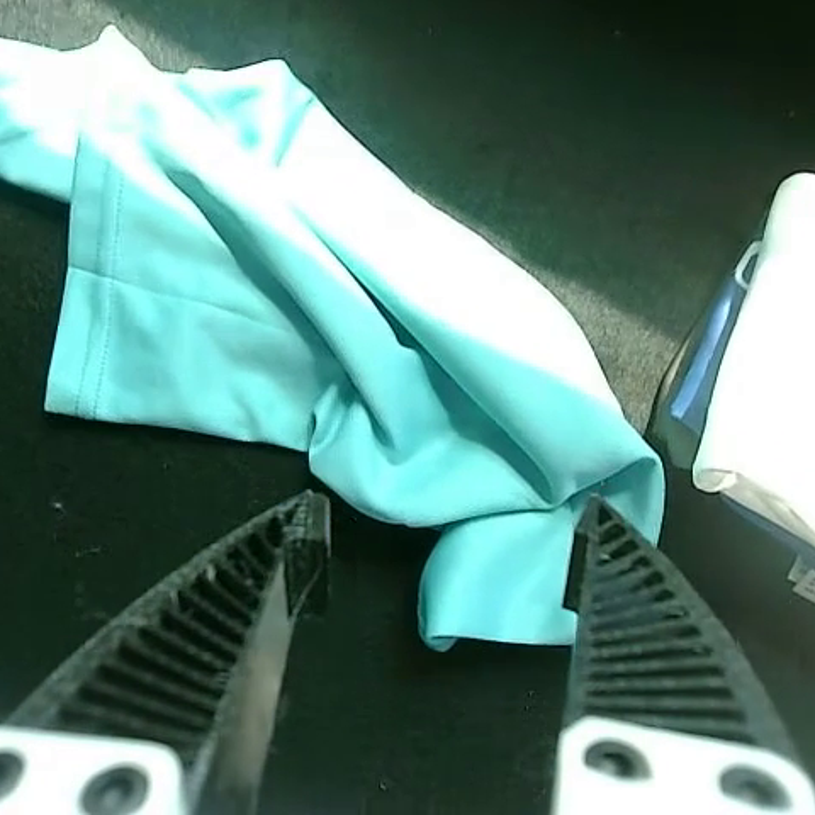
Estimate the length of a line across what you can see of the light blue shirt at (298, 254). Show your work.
True span ≈ 14.6 cm
Opposite edges: (152, 425), (379, 161)
Span in pixels = √((379 - 152)² + (425 - 161)²) = 348 px
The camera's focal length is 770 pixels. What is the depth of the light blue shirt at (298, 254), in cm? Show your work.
Depth = focal length × true span / span in pixels = 770 × 14.6 / 348 = 32.3 cm
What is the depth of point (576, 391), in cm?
28.5
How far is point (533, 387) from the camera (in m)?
0.283
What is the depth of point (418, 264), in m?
0.301
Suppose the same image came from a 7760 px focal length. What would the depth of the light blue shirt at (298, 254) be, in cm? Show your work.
Depth = focal length × true span / span in pixels = 7760 × 14.6 / 348 = 325.6 cm
